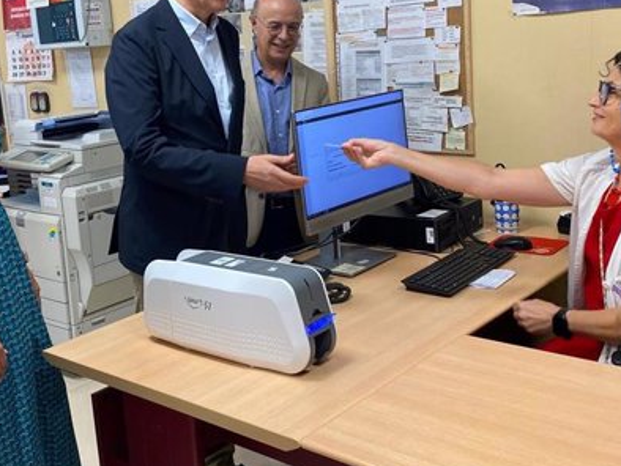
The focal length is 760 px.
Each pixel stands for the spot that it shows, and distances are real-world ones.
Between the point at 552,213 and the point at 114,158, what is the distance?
189 centimetres

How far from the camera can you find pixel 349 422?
4.56 ft

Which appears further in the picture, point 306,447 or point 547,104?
point 547,104

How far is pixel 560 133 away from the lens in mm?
2636

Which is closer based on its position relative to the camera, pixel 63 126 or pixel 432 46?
pixel 432 46

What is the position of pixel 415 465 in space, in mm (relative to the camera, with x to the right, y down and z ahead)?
(161, 362, 1255)

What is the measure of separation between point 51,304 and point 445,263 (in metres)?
2.00

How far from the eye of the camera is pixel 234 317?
1.57m

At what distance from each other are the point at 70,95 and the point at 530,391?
3452 millimetres

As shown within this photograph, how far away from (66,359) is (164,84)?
2.66 ft

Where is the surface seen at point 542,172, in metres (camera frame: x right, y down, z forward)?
(0.66, -0.18, 2.25)

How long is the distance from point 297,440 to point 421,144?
180 cm

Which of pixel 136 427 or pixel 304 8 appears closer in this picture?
pixel 136 427

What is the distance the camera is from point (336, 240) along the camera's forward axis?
235 centimetres

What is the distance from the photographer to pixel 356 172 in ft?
7.52

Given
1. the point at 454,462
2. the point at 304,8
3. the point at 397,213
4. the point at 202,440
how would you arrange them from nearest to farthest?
1. the point at 454,462
2. the point at 202,440
3. the point at 397,213
4. the point at 304,8

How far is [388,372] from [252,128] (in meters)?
1.39

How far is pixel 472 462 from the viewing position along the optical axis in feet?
4.14

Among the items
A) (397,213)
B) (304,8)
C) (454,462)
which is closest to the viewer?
(454,462)

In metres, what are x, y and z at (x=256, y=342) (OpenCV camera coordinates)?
(-0.11, 0.22, 1.56)

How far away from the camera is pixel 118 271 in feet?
11.4

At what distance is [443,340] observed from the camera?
1.74m

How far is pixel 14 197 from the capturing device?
3.56 meters
